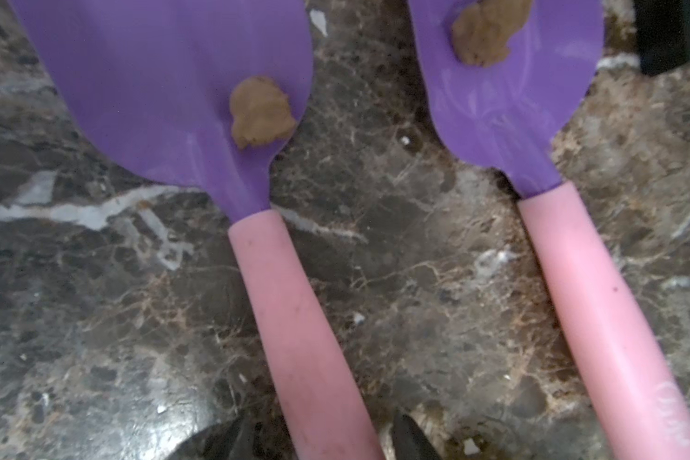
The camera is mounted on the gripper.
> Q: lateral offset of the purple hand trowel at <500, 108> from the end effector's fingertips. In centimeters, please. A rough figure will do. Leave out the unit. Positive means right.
6
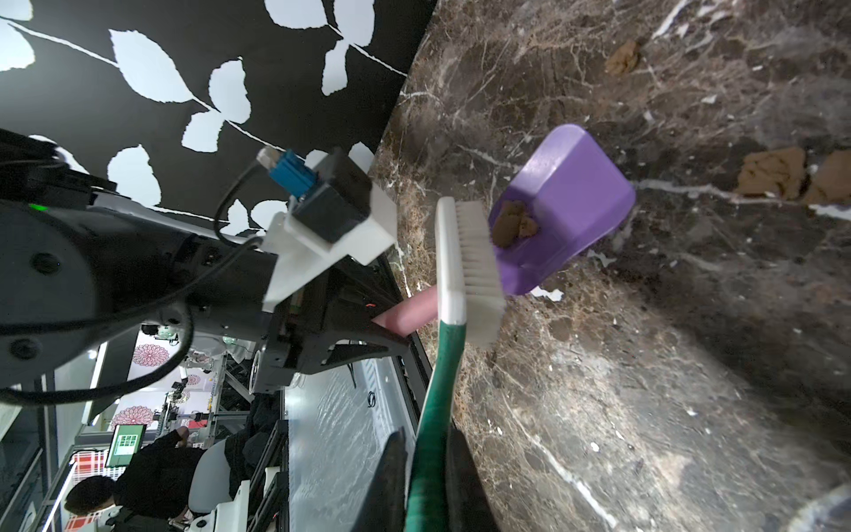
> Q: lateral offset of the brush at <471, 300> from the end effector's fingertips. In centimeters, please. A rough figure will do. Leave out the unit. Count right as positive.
2
